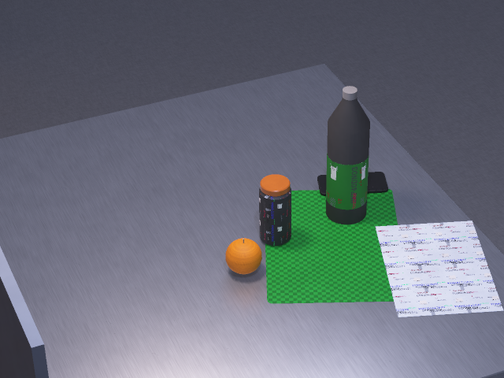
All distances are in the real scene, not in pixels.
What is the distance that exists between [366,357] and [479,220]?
201.0 centimetres

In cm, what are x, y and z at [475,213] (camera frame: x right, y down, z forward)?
(74.4, 8.0, 453.9)

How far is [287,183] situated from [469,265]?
410 mm

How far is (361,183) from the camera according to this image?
9.418ft

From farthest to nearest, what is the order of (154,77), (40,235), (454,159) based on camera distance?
(154,77) → (454,159) → (40,235)

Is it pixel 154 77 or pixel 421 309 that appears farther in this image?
pixel 154 77

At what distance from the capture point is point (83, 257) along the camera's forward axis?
284.2cm

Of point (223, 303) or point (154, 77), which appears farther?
point (154, 77)

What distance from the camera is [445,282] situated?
2.758 metres

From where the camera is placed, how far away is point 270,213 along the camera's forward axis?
2.810 metres

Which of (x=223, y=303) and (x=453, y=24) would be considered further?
(x=453, y=24)

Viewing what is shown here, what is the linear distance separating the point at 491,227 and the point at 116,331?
2.105m

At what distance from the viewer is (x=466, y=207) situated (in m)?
4.565

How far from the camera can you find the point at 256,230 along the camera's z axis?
291.1cm

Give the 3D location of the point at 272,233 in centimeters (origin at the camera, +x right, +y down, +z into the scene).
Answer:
(4.2, 9.3, 283.8)

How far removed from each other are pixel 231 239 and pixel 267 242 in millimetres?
82

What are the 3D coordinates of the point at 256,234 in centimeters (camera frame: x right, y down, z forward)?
(0.9, 9.6, 289.9)

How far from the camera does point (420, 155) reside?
482.1cm

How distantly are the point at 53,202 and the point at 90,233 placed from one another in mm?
146

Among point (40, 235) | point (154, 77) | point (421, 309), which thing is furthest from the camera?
point (154, 77)

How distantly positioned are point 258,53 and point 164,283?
2.768 m

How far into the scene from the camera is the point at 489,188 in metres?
4.651

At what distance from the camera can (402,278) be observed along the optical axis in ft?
9.090
